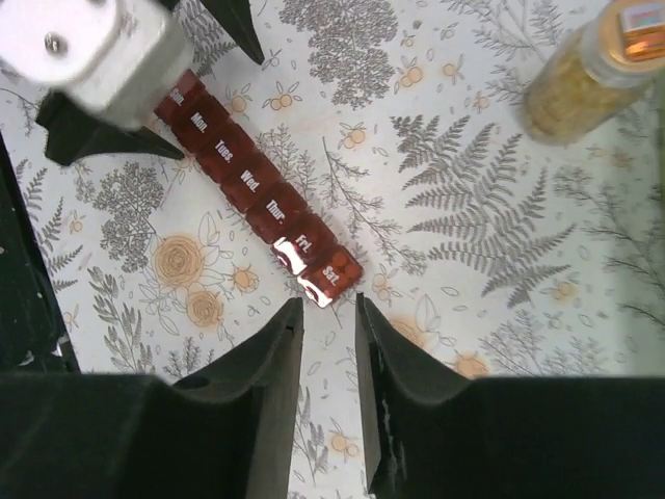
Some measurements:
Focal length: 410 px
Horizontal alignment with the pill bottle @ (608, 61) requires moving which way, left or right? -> right
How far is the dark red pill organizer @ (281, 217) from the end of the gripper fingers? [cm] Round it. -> 13 centimetres
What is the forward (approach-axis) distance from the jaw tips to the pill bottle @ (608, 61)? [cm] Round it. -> 11 centimetres
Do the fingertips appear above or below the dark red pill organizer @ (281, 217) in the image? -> below
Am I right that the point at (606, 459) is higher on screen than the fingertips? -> no
